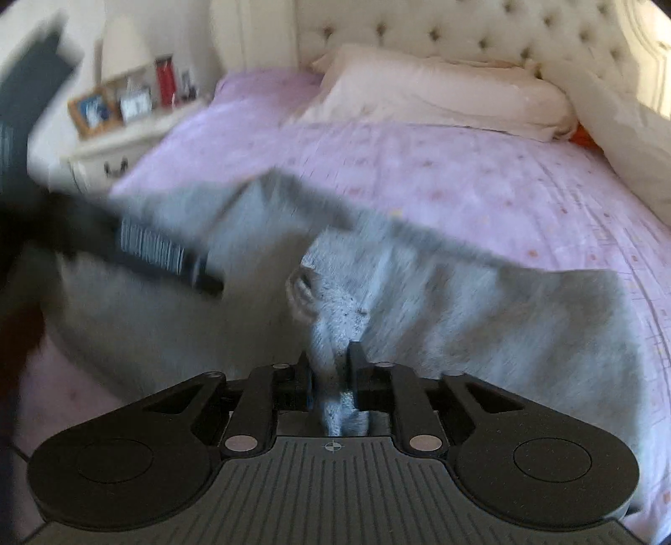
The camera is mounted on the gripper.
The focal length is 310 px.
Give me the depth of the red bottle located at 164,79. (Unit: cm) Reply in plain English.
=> The red bottle located at 164,79 lies at roughly 71.2 cm from the camera.
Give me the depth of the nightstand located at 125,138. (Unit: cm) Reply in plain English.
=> The nightstand located at 125,138 lies at roughly 70.1 cm from the camera.
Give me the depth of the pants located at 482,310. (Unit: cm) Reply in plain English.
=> The pants located at 482,310 lies at roughly 16.0 cm from the camera.
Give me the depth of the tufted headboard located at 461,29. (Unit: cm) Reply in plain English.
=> The tufted headboard located at 461,29 lies at roughly 62.4 cm from the camera.
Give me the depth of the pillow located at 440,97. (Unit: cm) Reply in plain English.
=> The pillow located at 440,97 lies at roughly 48.5 cm from the camera.
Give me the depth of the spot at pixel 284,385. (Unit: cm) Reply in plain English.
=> The spot at pixel 284,385 lies at roughly 9.0 cm from the camera.
